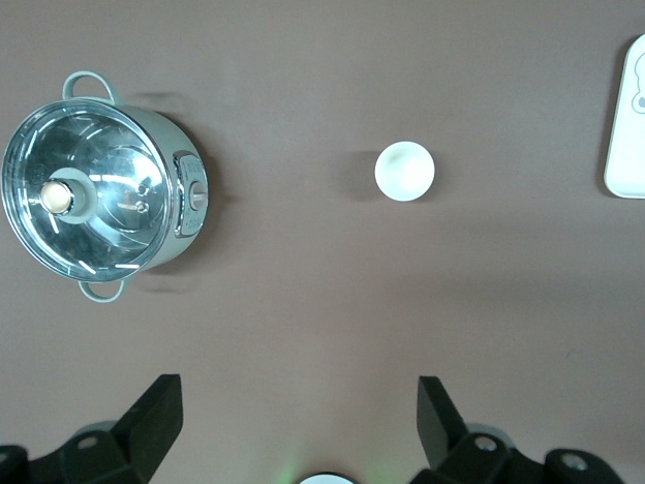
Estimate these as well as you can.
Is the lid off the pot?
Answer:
No, it's on.
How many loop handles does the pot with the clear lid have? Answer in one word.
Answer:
Two
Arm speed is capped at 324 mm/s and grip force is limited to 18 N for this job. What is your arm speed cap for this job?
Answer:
My arm speed is capped at 324 mm/s.
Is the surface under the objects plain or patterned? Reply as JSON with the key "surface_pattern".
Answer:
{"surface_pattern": "plain"}
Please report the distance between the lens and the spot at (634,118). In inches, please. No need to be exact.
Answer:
22
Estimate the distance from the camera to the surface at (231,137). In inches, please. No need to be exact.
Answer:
25
